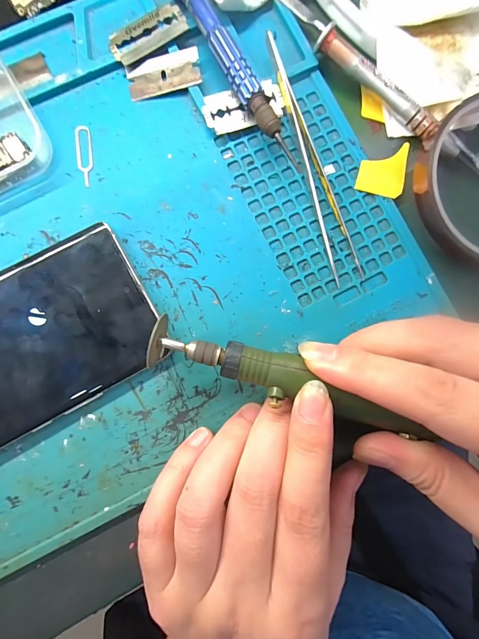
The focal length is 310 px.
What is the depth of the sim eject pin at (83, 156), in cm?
16.3
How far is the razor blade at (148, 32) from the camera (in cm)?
16.5
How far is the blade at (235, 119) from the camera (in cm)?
16.5
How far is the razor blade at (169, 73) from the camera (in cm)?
16.5
